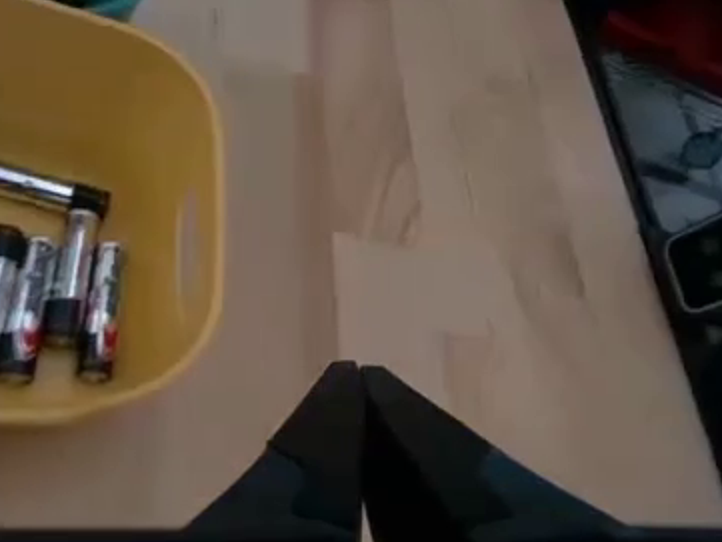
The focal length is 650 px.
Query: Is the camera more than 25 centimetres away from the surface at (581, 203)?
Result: Yes.
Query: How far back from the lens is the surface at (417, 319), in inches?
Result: The depth of the surface at (417, 319) is 10.3 inches.
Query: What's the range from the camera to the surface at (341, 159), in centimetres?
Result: The z-distance from the camera to the surface at (341, 159) is 28.0 centimetres.
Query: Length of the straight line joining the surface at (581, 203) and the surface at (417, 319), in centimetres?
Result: The distance separating the surface at (581, 203) and the surface at (417, 319) is roughly 14.6 centimetres.
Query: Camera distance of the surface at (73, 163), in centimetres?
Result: The surface at (73, 163) sits 20.2 centimetres from the camera.
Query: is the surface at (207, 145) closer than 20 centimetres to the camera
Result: Yes.
